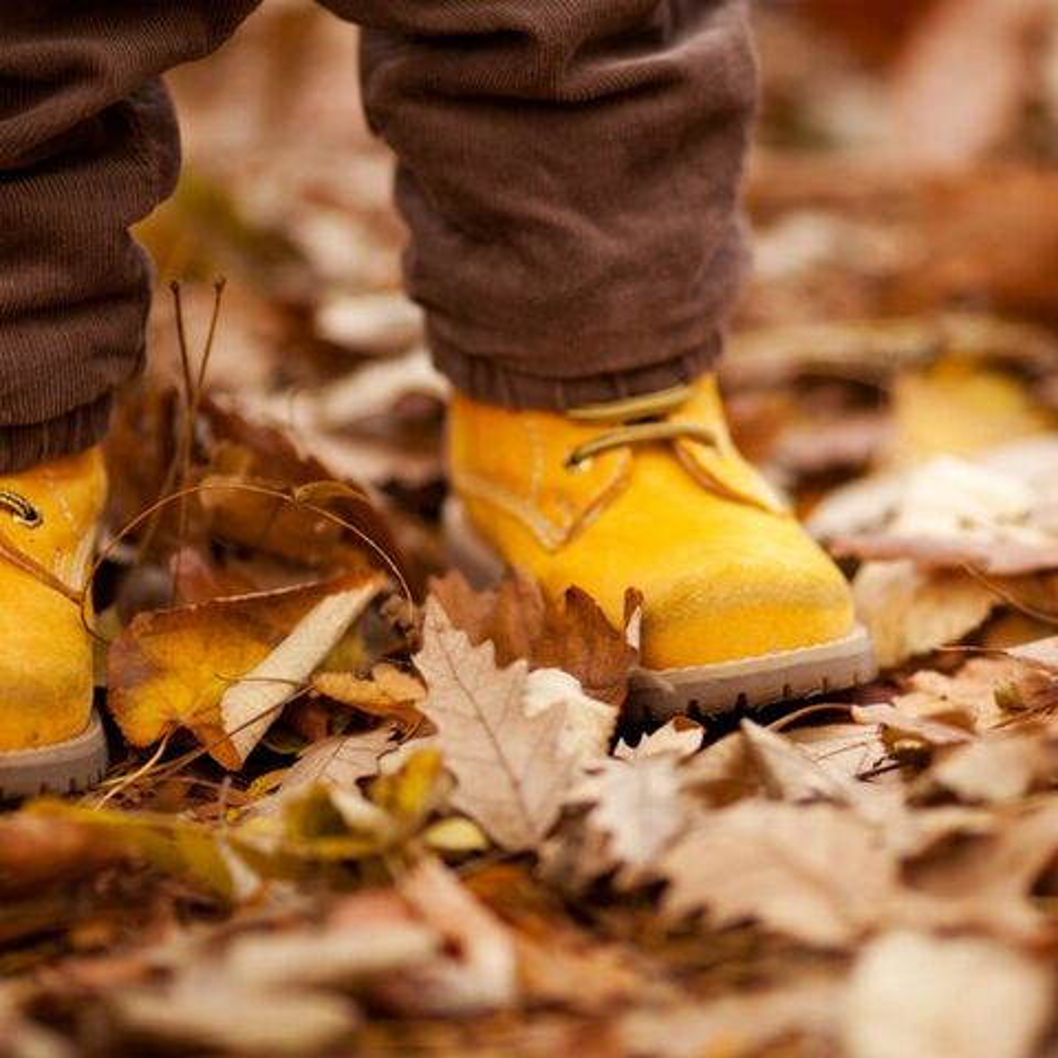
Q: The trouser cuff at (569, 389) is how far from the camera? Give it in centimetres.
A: Roughly 75.2 cm.
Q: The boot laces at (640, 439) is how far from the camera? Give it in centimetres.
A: Roughly 75.0 cm.
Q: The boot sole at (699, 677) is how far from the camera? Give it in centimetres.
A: Roughly 70.5 cm.
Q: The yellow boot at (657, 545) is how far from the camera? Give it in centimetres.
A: Roughly 72.9 cm.
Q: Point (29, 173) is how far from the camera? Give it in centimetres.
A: Roughly 68.8 cm.
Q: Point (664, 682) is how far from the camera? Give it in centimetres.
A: Roughly 70.3 cm.
